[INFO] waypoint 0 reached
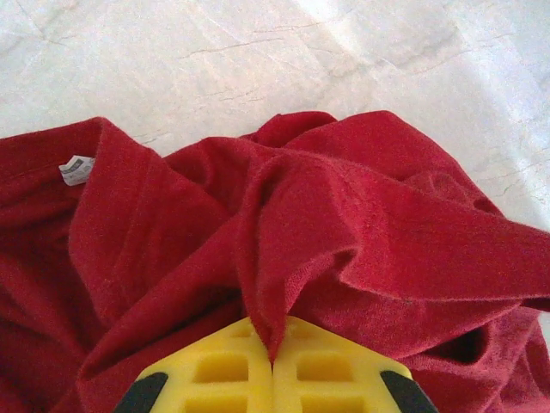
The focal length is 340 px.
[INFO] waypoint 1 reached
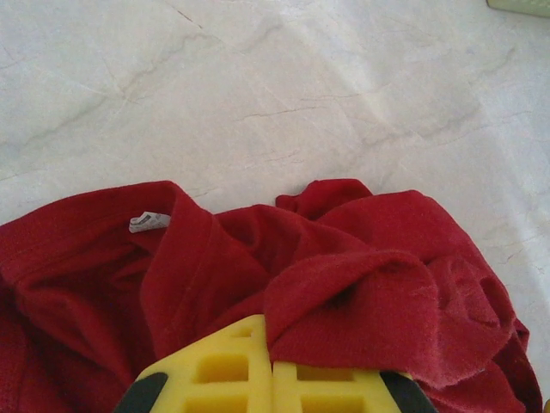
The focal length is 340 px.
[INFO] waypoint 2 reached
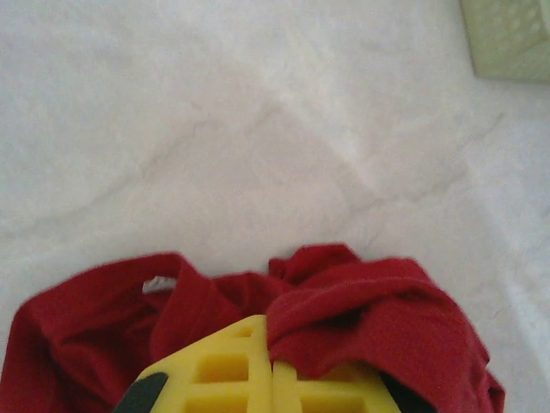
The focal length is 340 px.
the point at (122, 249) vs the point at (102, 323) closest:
The point at (102, 323)
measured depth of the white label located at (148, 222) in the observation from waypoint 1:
17.2 cm
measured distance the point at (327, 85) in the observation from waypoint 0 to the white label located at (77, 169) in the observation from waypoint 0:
16.7 cm
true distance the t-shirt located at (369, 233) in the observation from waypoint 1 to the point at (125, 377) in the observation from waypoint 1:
14.1 cm
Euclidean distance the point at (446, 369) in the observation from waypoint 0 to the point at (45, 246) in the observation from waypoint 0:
17.4 cm
